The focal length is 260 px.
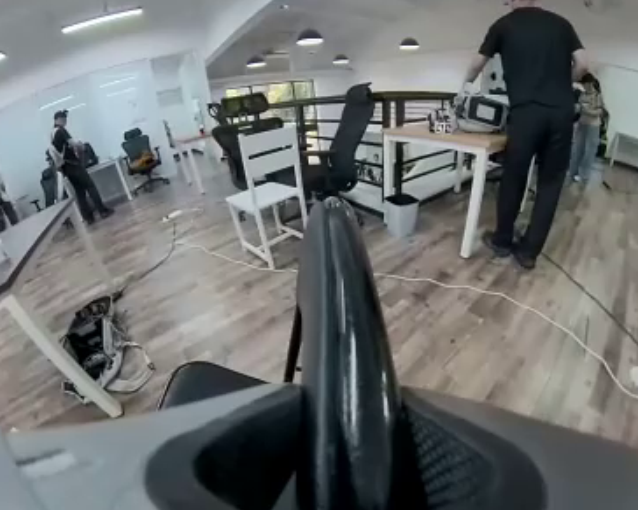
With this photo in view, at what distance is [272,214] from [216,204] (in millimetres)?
985

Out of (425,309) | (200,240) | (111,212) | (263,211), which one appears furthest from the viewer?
(111,212)

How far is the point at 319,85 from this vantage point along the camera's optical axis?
5933 mm

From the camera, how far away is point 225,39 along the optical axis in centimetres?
348.7

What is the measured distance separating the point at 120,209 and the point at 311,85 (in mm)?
5098

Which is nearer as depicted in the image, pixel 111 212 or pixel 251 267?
pixel 251 267

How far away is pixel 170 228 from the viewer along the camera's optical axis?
2.639 m

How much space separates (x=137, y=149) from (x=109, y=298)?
3.975 meters

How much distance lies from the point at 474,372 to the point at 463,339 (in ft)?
0.601

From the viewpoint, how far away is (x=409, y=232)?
1923mm

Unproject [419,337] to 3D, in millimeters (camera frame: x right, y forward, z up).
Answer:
(468, 1147, -390)

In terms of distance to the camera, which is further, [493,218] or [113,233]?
[113,233]

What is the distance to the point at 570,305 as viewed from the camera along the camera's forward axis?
108.7 cm

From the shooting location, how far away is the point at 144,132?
442.5 centimetres

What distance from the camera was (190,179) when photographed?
428.0cm

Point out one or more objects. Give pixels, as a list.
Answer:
- backrest [342, 318]

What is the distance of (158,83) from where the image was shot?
4392 millimetres

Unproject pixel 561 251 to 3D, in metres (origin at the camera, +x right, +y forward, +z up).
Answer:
(1.794, 1.492, 0.029)
